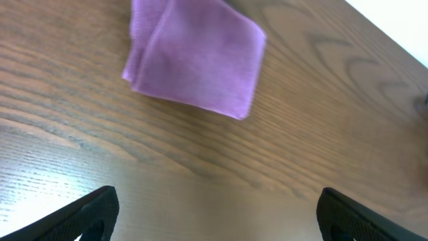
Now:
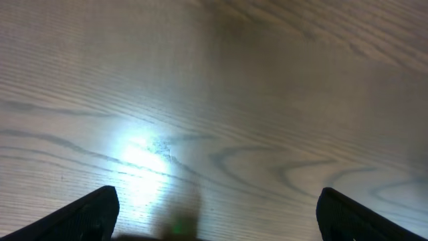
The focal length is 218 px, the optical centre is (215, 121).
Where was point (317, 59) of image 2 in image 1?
[264, 207]
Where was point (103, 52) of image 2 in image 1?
out of view
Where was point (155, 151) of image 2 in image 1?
out of view
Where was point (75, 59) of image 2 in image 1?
out of view
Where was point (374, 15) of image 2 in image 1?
[311, 162]
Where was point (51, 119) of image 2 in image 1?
out of view
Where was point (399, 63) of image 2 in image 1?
hidden
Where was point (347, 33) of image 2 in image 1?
[290, 179]
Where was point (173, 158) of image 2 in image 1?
out of view
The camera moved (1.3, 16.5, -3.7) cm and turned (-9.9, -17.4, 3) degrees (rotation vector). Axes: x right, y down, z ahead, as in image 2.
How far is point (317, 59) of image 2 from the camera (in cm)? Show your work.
In image 1: (264, 207)
Lens distortion: small
Without the rotation = (264, 207) rotated by (9.9, 17.4, -3) degrees = (340, 169)
Parallax in y = 169 - 59 = 110 px
Pixels from centre = 169 - 121 = 48 px
Depth = (focal length · move down - pixels from centre · move ahead) / parallax = (218 · 16.5 - 48 · (-3.7)) / 110 = (3597 - (-177.6)) / 110 = 3774.6 / 110 = 34.3 cm
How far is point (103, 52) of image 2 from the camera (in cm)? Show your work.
In image 1: out of view, so can't triangulate
Depth by eye ≈ 30.1 cm
